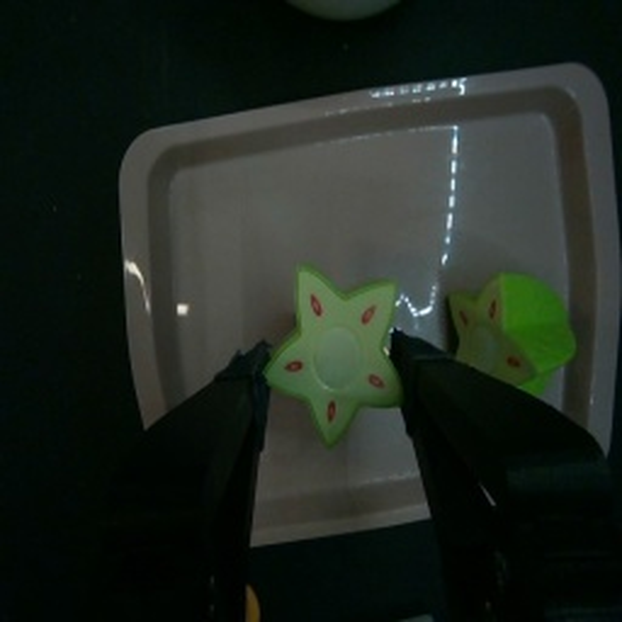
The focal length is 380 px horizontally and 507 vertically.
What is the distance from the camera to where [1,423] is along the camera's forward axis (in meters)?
0.182

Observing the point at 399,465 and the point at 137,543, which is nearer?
the point at 137,543

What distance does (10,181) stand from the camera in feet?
0.570

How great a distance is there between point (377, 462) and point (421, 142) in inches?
4.53

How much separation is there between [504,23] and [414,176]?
0.067 meters

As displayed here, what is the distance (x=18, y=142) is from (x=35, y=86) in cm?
2.1

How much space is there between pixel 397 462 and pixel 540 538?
0.121 m

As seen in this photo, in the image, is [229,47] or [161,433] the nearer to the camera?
[161,433]

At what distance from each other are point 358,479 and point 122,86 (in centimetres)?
17.7

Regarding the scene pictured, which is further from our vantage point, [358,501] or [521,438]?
[358,501]

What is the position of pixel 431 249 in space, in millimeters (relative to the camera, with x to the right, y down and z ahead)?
(54, -20, 173)

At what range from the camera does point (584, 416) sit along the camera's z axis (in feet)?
0.573

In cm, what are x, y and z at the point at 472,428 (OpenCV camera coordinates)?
(3.6, 2.0, 8.5)

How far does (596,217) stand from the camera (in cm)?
16.7

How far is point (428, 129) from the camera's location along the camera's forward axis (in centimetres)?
16.7

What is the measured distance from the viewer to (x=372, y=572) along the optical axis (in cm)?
19.1

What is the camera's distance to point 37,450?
183 mm

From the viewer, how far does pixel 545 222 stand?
176mm

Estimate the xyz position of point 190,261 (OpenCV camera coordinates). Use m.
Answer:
(-0.056, -0.016, 0.175)

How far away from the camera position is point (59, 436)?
183 millimetres

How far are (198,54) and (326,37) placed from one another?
58 mm
